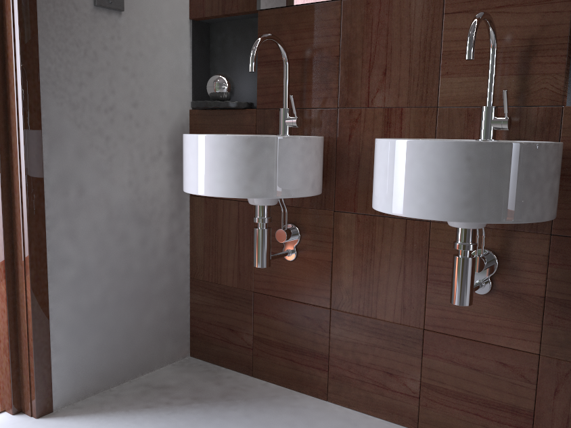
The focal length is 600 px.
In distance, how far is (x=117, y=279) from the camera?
6.57 ft

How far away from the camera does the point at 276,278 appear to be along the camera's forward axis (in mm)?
2043

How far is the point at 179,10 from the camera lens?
2.12 m

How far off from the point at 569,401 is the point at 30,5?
1.78 meters

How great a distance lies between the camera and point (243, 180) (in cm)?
159

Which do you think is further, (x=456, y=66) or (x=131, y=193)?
(x=131, y=193)

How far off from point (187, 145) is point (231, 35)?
696 millimetres

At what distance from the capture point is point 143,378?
2.12m

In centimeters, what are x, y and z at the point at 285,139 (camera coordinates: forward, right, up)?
(160, 0, 20)

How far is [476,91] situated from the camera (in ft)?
5.25

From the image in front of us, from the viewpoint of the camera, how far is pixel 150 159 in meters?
2.07

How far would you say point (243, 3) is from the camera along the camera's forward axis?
2.01 metres

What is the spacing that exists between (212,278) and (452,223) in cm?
104

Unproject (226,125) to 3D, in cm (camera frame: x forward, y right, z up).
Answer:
(211, -21, 31)

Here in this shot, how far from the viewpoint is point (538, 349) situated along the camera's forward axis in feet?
5.14

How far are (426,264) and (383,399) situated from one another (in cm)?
46

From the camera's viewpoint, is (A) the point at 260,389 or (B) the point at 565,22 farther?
(A) the point at 260,389

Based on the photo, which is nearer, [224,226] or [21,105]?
[21,105]

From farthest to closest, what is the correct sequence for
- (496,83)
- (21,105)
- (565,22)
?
(21,105) > (496,83) > (565,22)

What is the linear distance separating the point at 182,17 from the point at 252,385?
1323 mm

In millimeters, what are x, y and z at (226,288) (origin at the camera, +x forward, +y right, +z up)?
(2184, -214, -272)

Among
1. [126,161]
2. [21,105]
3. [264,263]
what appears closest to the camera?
[21,105]

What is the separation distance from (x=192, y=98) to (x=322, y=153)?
693mm
